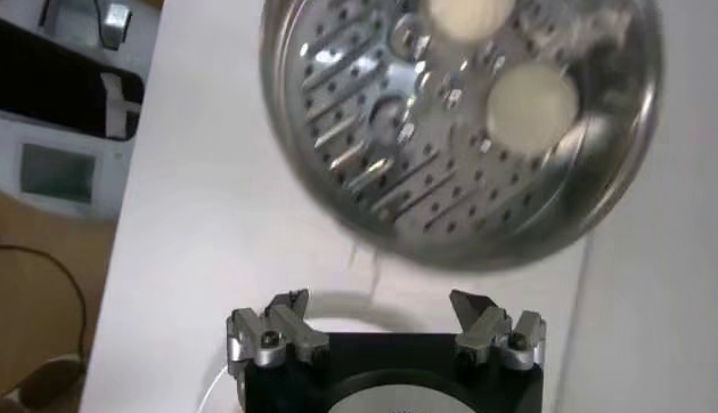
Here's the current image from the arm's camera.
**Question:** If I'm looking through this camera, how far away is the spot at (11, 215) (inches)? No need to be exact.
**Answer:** 42 inches.

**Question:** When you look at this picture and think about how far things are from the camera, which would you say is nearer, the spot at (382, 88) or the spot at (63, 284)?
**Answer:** The spot at (382, 88).

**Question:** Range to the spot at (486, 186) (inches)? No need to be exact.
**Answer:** 13 inches.

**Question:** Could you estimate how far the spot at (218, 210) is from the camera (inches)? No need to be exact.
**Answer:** 18 inches.

